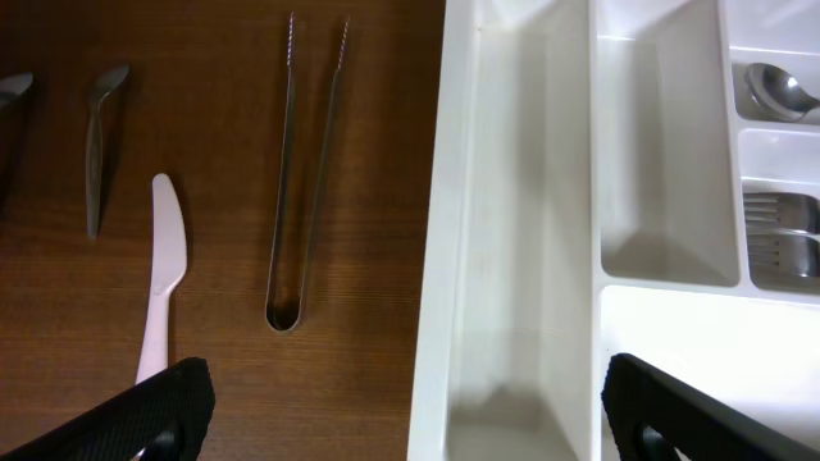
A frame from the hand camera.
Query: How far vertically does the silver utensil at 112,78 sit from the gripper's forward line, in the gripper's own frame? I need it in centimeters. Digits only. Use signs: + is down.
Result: -4.1
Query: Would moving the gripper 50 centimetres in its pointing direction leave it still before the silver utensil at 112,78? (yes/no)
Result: no
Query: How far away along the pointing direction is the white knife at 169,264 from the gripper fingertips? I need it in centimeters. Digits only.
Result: 16.0
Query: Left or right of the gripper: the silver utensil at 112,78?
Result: left
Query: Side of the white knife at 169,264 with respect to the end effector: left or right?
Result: left
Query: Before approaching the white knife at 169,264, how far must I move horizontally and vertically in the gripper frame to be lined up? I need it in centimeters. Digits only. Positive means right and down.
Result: [-15.6, 6.5]
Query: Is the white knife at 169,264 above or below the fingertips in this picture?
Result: above
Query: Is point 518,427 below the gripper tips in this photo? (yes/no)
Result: yes
